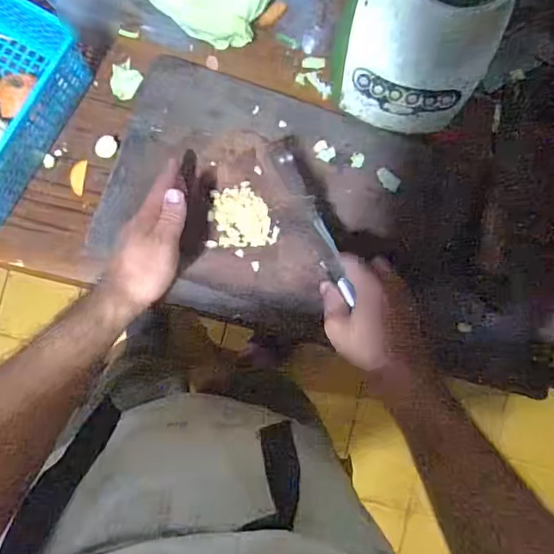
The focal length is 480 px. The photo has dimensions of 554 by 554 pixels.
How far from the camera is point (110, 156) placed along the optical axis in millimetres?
555

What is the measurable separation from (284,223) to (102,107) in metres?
0.26

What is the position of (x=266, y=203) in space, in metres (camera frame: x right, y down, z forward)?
(-0.013, -0.086, 0.555)

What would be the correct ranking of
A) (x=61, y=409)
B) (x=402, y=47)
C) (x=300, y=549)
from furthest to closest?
(x=402, y=47) → (x=61, y=409) → (x=300, y=549)

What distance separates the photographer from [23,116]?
45.6 centimetres

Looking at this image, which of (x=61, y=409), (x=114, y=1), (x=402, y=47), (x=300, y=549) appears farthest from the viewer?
(x=114, y=1)

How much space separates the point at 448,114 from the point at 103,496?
18.78 inches

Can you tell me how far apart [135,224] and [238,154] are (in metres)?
0.18

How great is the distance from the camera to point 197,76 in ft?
1.79

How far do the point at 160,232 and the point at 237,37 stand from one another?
272 mm

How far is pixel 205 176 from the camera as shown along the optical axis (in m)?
0.55

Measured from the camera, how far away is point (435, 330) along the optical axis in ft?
1.88

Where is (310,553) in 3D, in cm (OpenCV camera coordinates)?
(1.7, 13.7, 25.1)

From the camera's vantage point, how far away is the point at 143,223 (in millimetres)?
433

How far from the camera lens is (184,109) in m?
0.55

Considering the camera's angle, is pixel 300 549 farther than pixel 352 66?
No

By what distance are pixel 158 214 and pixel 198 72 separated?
214 millimetres

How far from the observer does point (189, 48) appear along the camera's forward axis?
561 millimetres

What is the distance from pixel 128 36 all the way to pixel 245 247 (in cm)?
29.9

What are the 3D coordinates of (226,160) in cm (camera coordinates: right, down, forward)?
(-6.0, -13.7, 55.4)

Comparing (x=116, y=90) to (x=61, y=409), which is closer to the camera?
(x=61, y=409)

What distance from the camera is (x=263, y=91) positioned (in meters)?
0.55
